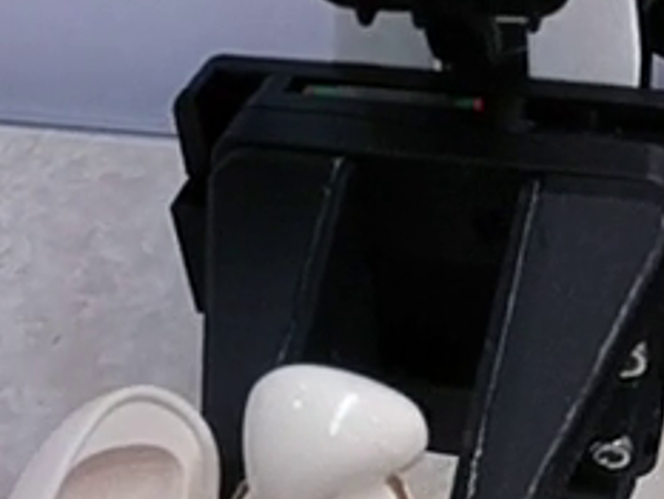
In this image, is the white earbud narrower than 0.7cm? -> No.
In this picture, how far from the camera is the white earbud in centimetres? -> 9.7cm.
